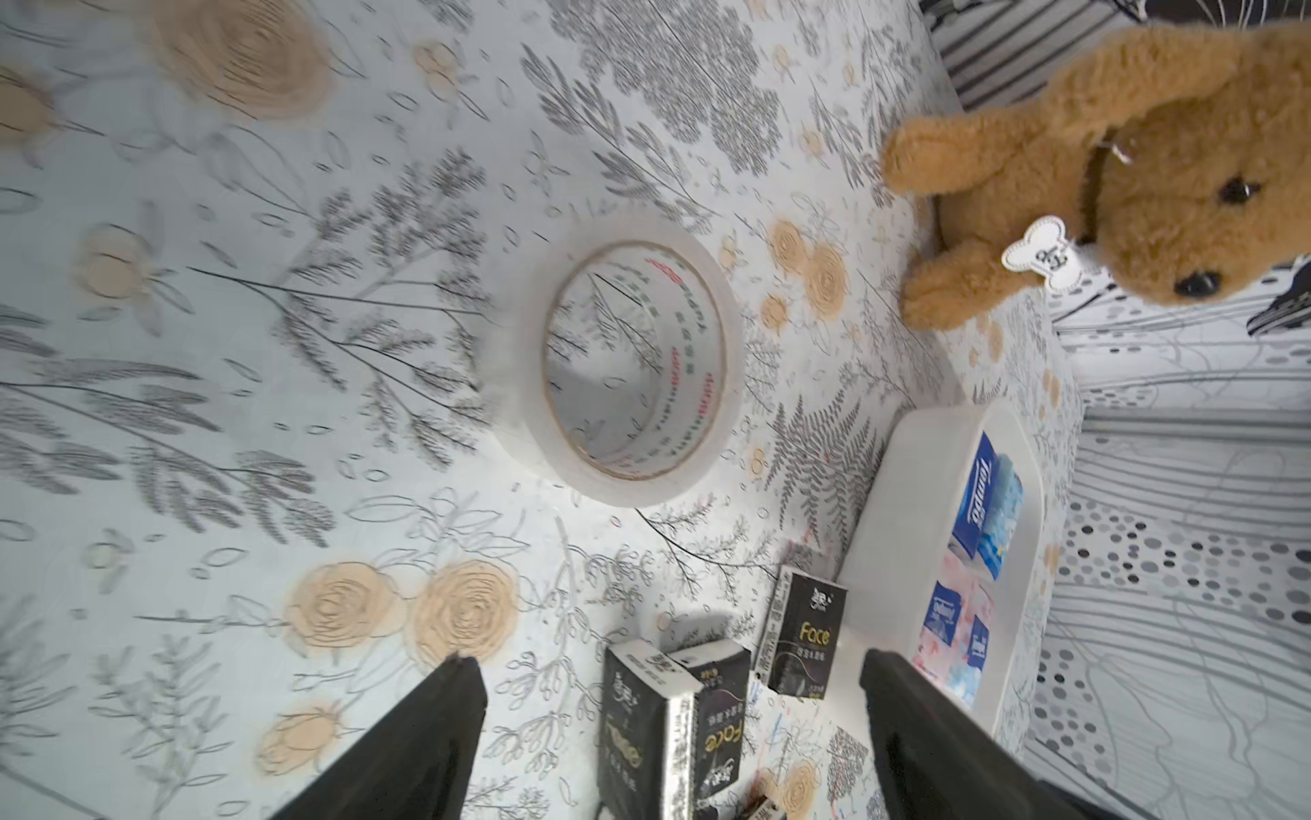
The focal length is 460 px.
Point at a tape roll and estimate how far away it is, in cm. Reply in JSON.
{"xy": [616, 380], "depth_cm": 20.9}
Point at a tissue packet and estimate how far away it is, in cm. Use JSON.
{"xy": [1008, 490], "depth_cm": 33.0}
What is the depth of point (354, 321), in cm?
15.0
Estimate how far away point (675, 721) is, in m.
0.177
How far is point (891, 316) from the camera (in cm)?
34.8
